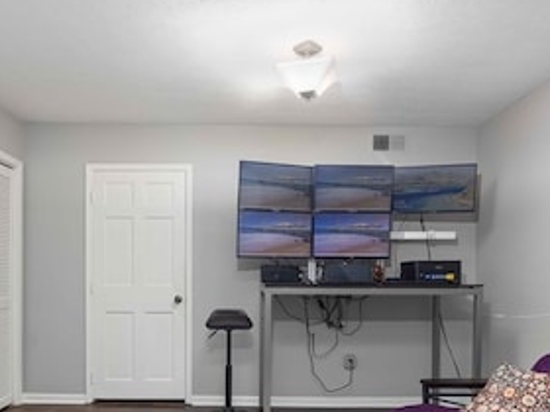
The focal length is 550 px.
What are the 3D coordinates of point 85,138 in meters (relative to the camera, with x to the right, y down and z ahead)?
(-1.68, -0.58, 4.82)

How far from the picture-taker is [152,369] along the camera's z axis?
461 centimetres

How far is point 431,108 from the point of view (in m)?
4.50

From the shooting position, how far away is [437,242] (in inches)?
190

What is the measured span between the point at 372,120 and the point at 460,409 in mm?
2499

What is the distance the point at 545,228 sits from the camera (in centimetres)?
378

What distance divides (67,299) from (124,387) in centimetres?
92

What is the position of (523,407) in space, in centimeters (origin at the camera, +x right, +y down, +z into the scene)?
(126, 103, 275)

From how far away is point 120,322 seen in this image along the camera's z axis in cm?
465

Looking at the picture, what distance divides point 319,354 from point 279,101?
2.15 metres

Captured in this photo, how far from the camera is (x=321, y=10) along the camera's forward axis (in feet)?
9.35

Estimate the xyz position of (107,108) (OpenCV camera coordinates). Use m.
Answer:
(-1.35, -0.76, 4.40)

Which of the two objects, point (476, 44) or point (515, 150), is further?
point (515, 150)

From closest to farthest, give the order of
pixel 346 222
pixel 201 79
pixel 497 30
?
pixel 497 30, pixel 201 79, pixel 346 222

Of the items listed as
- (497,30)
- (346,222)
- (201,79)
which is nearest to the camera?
(497,30)

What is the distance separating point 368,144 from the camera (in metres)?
4.92

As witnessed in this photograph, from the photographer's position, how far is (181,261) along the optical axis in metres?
4.71

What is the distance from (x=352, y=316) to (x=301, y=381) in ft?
2.36

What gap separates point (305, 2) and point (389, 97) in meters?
1.60

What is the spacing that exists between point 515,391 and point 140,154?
3.44m

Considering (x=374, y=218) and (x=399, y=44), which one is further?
(x=374, y=218)

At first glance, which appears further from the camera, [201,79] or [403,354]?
[403,354]

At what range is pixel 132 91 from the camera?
3980mm
